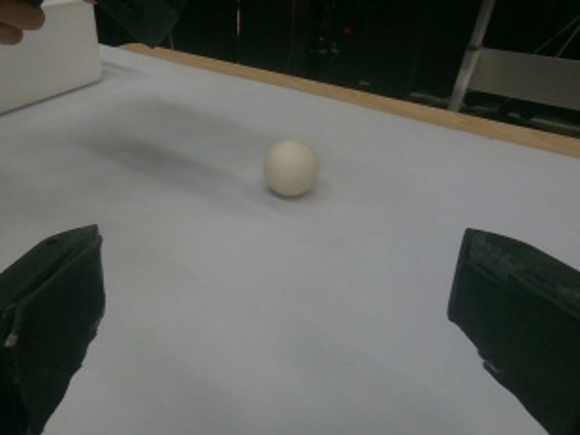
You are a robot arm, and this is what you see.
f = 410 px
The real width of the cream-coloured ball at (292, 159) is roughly 3.6 cm.
